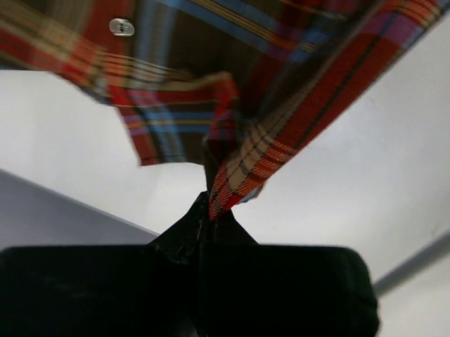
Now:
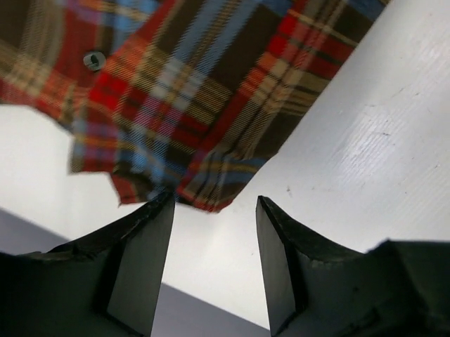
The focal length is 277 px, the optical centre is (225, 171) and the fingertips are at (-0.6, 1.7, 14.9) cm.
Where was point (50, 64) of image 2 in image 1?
[78, 30]
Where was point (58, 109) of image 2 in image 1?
[84, 75]
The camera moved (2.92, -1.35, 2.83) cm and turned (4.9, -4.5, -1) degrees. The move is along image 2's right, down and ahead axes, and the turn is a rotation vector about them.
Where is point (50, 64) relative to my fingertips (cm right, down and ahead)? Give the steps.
Same point in image 1: (78, 30)
Lens distortion: small
With the camera's turn undone = (78, 30) rotated by (-4.9, 4.5, 1) degrees = (112, 61)
Disparity in x = 112 - 50 = 62 px
Pixels from centre = 112 - 225 = -113 px
Depth = (focal length * move right - pixels from centre * move ahead) / disparity = (277 * 2.92 - (-113) * 2.83) / 62 = (808.84 - (-319.79)) / 62 = 1128.63 / 62 = 18.2 cm
Right of the camera = (x - centre x) * depth / focal length = (50 - 225) * 18.2 / 277 = -11.5 cm
Down from the camera = (y - centre y) * depth / focal length = (64 - 171) * 18.2 / 277 = -7.0 cm
Offset = (right, down, depth) - fingertips = (-11.5, -7.0, 18.2) - (-0.6, 1.7, 14.9) = (-10.9, -8.7, 3.3) cm
If I closed now, would that point be between the fingertips? no
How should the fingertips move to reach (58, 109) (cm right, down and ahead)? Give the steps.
Same point in image 1: (84, 75)
Lens distortion: small
With the camera's turn undone = (84, 75) rotated by (-4.9, 4.5, 1) degrees = (115, 102)
Disparity in x = 115 - 58 = 57 px
Pixels from centre = 115 - 225 = -110 px
Depth = (focal length * move right - pixels from centre * move ahead) / disparity = (277 * 2.92 - (-110) * 2.83) / 57 = (808.84 - (-311.3)) / 57 = 1120.14 / 57 = 19.7 cm
Right of the camera = (x - centre x) * depth / focal length = (58 - 225) * 19.7 / 277 = -11.9 cm
Down from the camera = (y - centre y) * depth / focal length = (109 - 171) * 19.7 / 277 = -4.4 cm
Offset = (right, down, depth) - fingertips = (-11.9, -4.4, 19.7) - (-0.6, 1.7, 14.9) = (-11.3, -6.1, 4.8) cm
If I closed now, would that point be between the fingertips? no
